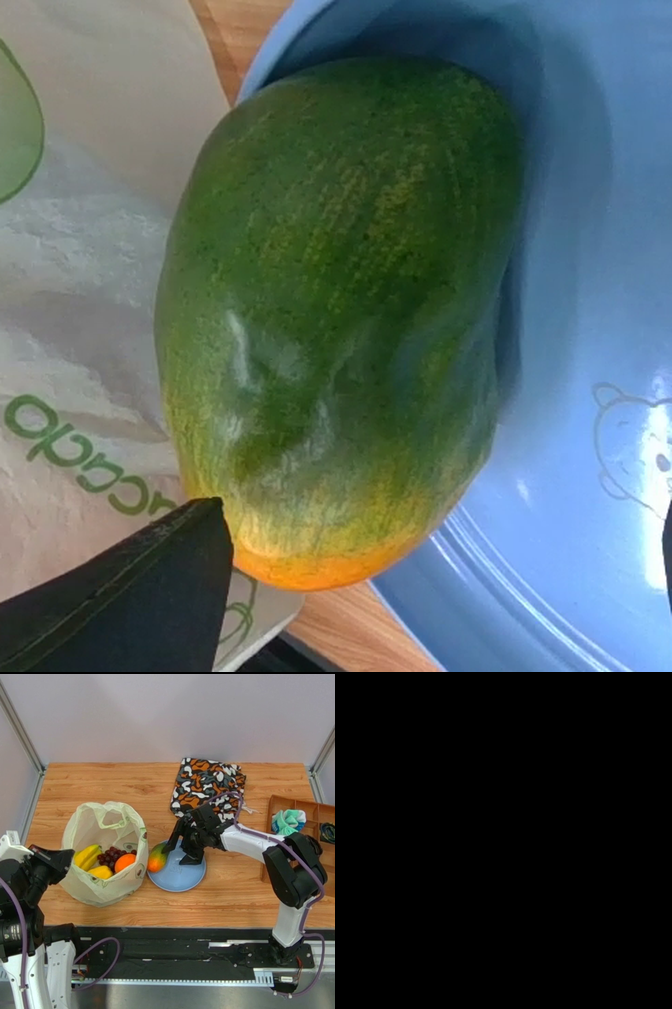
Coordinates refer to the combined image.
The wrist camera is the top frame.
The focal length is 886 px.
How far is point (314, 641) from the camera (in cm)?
39.7
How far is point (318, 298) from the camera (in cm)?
12.6
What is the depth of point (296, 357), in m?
0.129
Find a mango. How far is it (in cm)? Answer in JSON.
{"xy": [334, 314], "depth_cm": 12.7}
